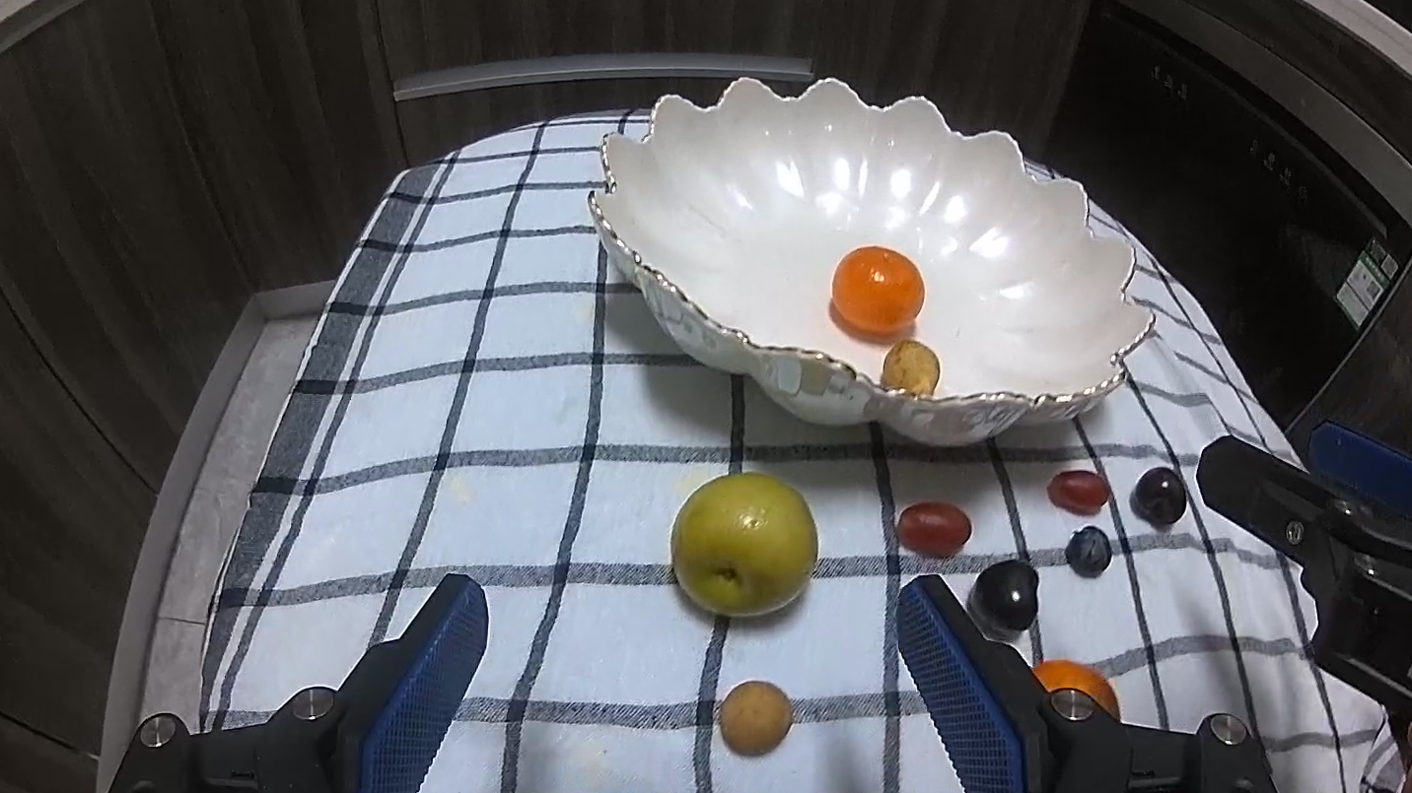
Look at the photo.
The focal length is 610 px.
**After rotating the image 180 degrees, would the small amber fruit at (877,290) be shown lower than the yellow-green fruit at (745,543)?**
Yes.

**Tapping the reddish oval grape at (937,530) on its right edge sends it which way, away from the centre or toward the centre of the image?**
Toward the centre.

